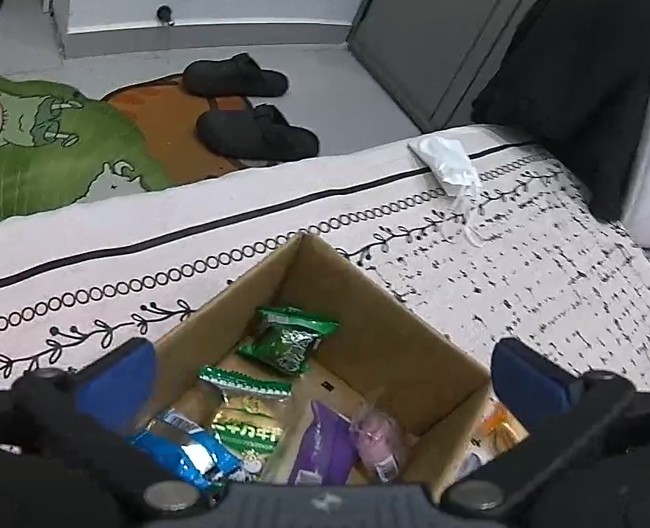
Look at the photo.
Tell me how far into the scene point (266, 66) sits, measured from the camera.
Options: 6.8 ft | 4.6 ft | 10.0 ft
4.6 ft
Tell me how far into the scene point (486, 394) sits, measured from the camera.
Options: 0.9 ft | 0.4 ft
0.9 ft
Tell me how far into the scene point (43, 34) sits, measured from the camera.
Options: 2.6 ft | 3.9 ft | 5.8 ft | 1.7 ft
3.9 ft
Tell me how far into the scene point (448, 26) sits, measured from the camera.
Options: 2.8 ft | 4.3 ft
4.3 ft
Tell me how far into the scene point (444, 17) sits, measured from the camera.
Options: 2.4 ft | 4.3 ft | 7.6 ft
4.3 ft
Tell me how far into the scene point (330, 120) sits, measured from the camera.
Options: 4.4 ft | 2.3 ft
4.4 ft
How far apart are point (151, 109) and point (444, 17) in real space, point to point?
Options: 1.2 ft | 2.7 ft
2.7 ft
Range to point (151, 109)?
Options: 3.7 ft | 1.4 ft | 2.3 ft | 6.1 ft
3.7 ft
